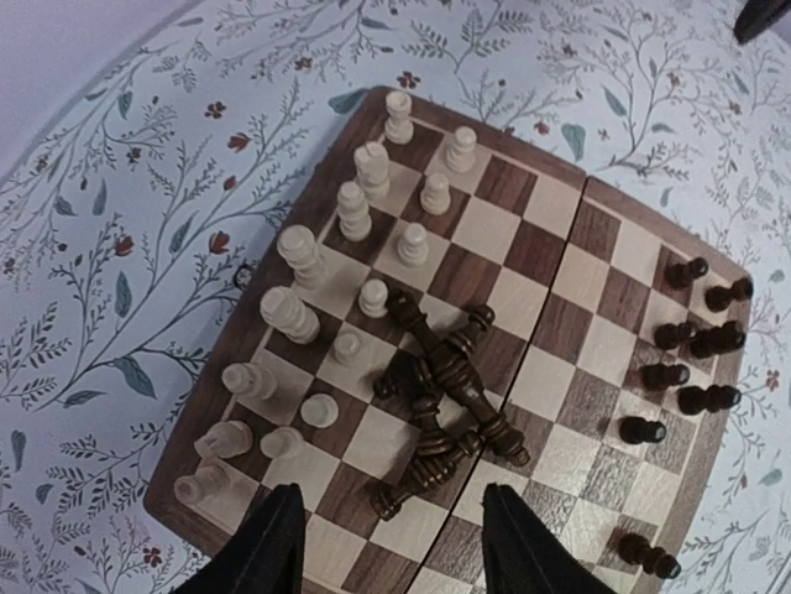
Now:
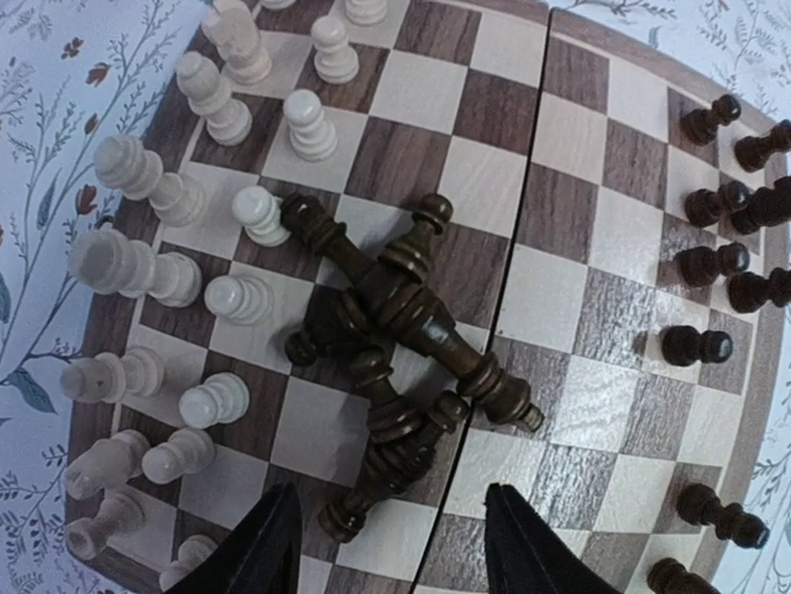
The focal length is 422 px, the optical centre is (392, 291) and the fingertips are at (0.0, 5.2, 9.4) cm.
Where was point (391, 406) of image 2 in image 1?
[435, 432]
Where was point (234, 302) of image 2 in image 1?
[353, 350]
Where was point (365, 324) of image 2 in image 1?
[429, 379]
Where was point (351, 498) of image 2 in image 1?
[396, 490]
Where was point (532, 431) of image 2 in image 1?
[520, 465]
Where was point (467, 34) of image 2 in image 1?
[525, 192]
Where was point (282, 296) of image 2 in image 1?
[374, 351]
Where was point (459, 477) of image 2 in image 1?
[467, 491]
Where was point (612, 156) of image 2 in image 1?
[607, 294]
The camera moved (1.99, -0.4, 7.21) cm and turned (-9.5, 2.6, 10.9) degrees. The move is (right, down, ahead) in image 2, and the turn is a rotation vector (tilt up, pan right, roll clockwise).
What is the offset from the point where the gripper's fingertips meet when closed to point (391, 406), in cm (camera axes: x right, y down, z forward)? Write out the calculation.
Same point in image 1: (435, 432)
Lens distortion: too large to triangulate
Depth ≈ 11.7 cm
Right of the camera = (x - centre x) · depth / focal length = (391 - 392) · 11.7 / 422 = 0.0 cm
Down from the camera = (y - centre y) · depth / focal length = (406 - 291) · 11.7 / 422 = 3.2 cm
From the fingertips = (right, down, depth) - fingertips = (0.0, 3.2, 11.7) - (0.0, 5.2, 9.4) = (0.0, -2.0, 2.3) cm
Between the fingers? no
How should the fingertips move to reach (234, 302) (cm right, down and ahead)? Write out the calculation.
Same point in image 1: (353, 350)
Lens distortion: small
With the camera's turn undone = (353, 350) rotated by (9.5, -2.6, -10.9) degrees = (339, 288)
Parallax in x = 339 - 234 = 105 px
Pixels from centre = 339 - 392 = -53 px
Depth = (focal length · move right - pixels from centre · move ahead) / parallax = (422 · 1.99 - (-53) · 7.21) / 105 = (839.78 - (-382.13)) / 105 = 1221.91 / 105 = 11.6 cm
Right of the camera ≈ -4.6 cm
Down from the camera ≈ 0.3 cm
From the fingertips = (right, down, depth) - fingertips = (-4.6, 0.3, 11.6) - (0.0, 5.2, 9.4) = (-4.6, -4.9, 2.2) cm
Between the fingers? no
